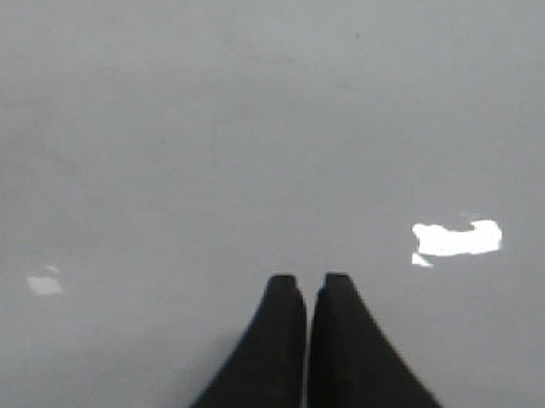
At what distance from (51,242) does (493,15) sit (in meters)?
0.101

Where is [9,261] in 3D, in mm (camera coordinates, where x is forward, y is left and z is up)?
(148, 52, -11)

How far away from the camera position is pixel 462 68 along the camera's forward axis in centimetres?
13.9

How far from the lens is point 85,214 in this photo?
0.146 meters

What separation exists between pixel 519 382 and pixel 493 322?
12 mm

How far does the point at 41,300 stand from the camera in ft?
0.482

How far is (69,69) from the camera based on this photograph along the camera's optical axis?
147mm

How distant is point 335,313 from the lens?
0.099 meters

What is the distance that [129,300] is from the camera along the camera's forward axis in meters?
0.145

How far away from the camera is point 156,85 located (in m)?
0.145

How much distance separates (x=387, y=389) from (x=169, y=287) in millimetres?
73

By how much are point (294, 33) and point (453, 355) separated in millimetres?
71

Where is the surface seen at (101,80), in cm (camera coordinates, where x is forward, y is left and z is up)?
(14.6, 3.5, 2.6)

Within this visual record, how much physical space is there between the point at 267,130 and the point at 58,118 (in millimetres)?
43

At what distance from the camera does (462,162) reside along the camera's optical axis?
0.457 feet

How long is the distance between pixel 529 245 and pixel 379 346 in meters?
0.062

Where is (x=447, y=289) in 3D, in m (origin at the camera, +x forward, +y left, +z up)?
(0.140, -0.034, -0.017)

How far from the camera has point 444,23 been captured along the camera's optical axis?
140mm
